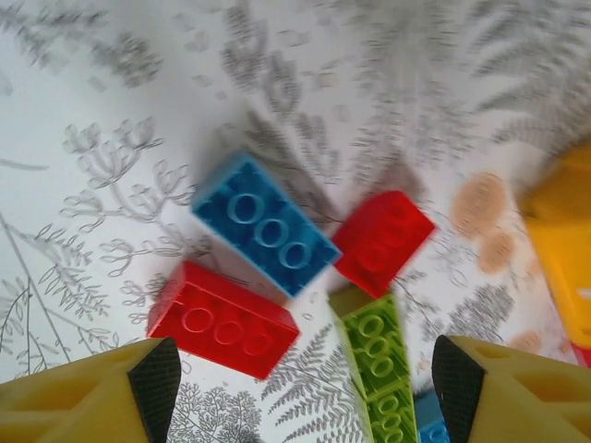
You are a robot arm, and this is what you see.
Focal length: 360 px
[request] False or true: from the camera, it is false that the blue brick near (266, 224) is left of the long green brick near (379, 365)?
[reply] False
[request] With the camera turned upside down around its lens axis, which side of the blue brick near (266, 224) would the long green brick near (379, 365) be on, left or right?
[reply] Left
